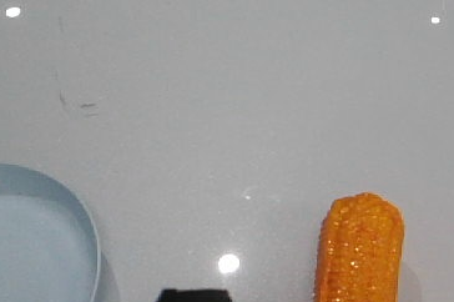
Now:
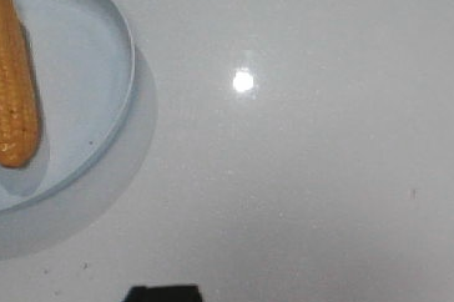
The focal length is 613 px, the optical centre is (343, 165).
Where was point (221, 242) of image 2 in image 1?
out of view
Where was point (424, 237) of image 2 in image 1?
out of view
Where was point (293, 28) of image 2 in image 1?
[291, 240]
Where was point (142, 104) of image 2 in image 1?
out of view
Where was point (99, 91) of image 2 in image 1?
out of view
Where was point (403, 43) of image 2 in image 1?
[419, 262]
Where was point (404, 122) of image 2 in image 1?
out of view
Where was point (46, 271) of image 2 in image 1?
out of view
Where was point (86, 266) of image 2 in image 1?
out of view
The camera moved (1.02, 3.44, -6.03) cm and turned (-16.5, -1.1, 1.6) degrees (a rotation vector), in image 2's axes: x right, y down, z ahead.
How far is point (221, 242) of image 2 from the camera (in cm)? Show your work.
Match in image 1: out of view, so can't triangulate
Depth ≈ 36.7 cm
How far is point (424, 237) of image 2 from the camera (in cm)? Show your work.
Match in image 1: out of view, so can't triangulate
Depth ≈ 36.3 cm
